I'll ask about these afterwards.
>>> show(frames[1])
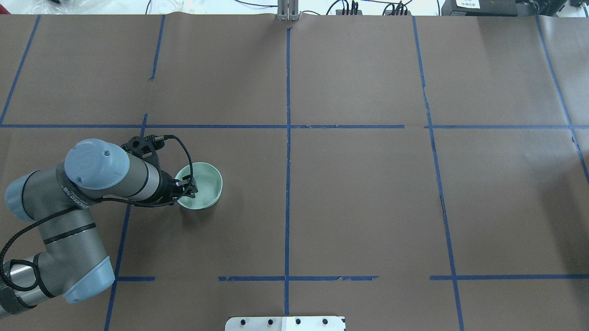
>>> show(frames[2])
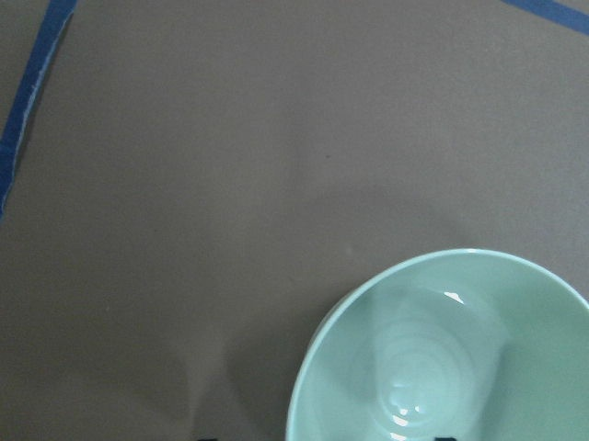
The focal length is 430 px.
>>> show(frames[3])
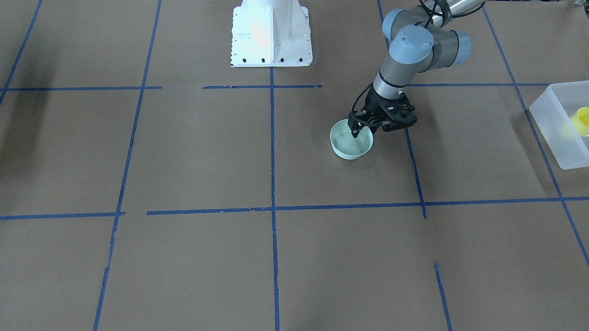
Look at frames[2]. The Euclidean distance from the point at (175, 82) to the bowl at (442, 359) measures 16.6 cm.
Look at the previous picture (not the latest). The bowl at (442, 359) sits 18.9 cm from the camera.
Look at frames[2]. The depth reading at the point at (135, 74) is 17.5 cm.
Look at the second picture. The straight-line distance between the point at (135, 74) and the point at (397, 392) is 17.4 cm.
